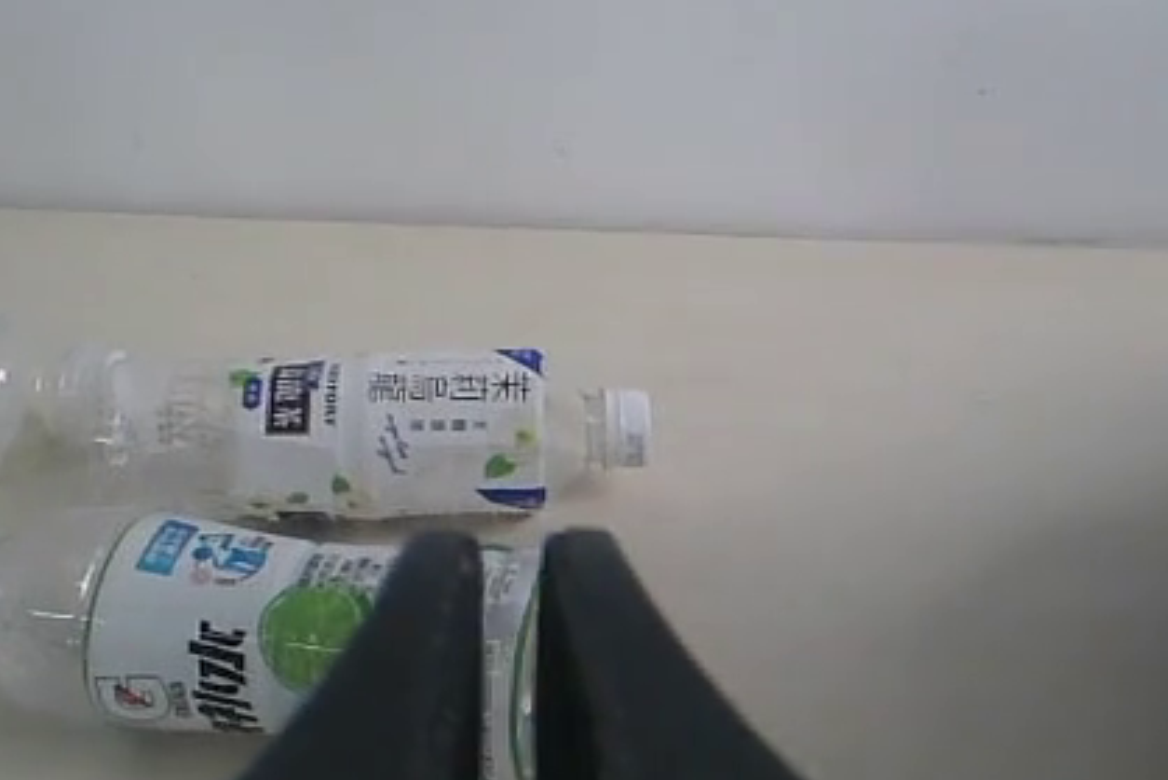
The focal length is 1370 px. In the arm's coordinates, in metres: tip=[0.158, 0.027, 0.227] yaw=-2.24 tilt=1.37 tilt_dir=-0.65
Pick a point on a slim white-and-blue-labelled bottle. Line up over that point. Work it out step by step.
Slim white-and-blue-labelled bottle: at (384, 426)
Where the gripper would land: below the picture
Offset right in the picture ~ -0.062 m
Offset up in the picture ~ 0.321 m
Picture right, in the arm's axes = (cos(yaw), sin(yaw)) = (cos(-2.24), sin(-2.24)) = (-0.620, -0.784)
Picture up, in the arm's axes = (-sin(yaw), cos(yaw)) = (0.784, -0.620)
Move = offset right * picture right + offset up * picture up = -0.062 * (-0.620, -0.784) + 0.321 * (0.784, -0.620) = (0.290, -0.150) m
Goal = tip + move = (0.158, 0.027) + (0.290, -0.150) = (0.448, -0.123) m
Length of the move = sqrt(0.290**2 + (-0.150)**2) = 0.326 m
Already lined up (within 0.02 m)? 0.326 >= 0.02, so no
